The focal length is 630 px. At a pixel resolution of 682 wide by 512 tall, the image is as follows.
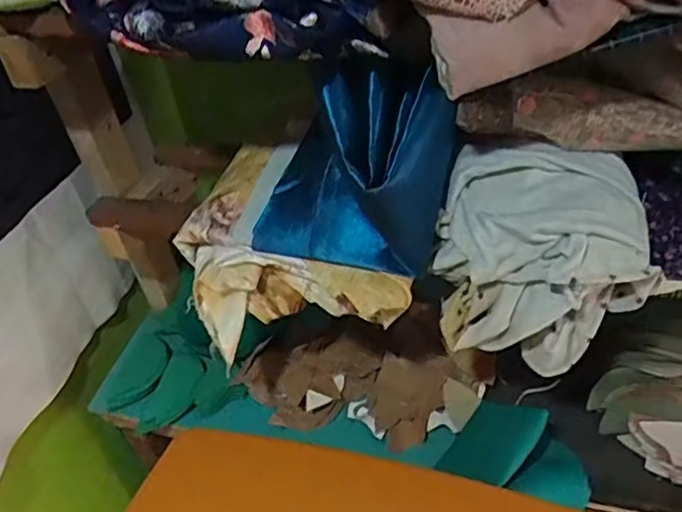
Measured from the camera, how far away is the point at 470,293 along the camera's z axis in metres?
0.597

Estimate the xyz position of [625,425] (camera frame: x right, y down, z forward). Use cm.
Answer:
(32.5, 19.4, 71.5)

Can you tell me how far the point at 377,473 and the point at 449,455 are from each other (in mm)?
179

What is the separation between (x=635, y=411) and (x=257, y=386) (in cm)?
46.2

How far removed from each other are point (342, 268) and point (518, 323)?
0.174 metres

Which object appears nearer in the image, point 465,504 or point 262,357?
point 465,504

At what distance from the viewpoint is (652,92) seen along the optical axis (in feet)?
1.839

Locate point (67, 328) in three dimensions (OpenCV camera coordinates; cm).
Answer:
(-38.7, 10.3, 88.6)

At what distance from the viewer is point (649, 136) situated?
1.834 feet

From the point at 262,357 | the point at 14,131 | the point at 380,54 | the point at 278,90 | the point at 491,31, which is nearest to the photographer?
the point at 491,31

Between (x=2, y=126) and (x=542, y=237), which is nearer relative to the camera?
(x=542, y=237)

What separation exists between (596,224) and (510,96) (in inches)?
5.27

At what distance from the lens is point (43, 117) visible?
2.523 ft

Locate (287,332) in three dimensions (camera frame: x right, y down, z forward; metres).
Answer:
(-0.073, 0.104, 0.858)

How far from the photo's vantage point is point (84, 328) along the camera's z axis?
92.2cm

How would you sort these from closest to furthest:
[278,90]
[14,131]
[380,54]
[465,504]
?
[380,54], [465,504], [278,90], [14,131]

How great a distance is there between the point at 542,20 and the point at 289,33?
7.50 inches

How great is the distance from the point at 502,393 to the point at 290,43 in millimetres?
504

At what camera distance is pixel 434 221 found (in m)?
0.597

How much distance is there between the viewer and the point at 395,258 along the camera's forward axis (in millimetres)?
580

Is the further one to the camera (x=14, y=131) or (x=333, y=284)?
(x=14, y=131)

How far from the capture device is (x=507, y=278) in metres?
0.568

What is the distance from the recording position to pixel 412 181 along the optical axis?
51.7 centimetres
